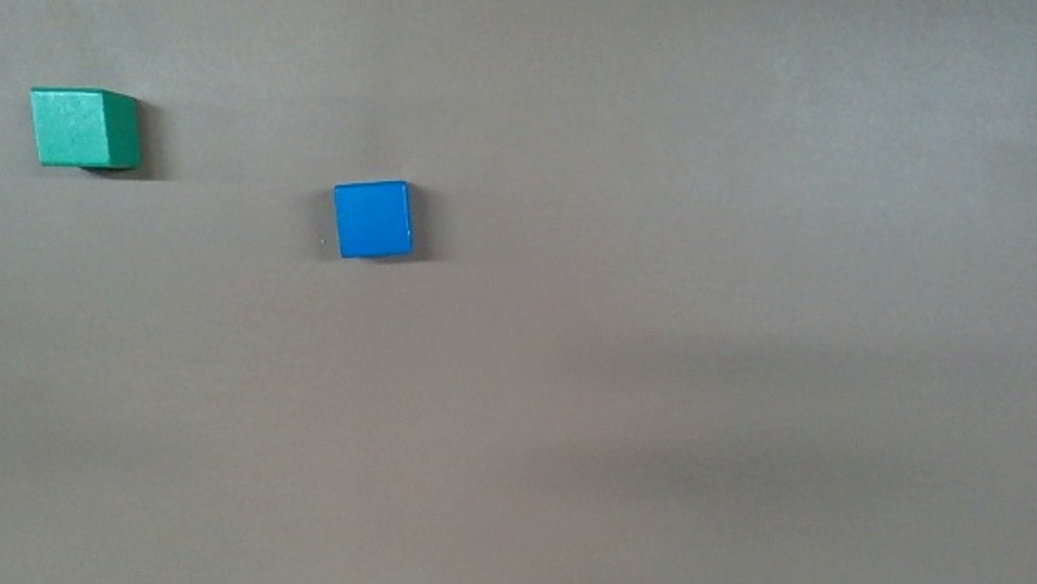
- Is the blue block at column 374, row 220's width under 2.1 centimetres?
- No.
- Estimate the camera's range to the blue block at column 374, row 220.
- 49.0 centimetres.
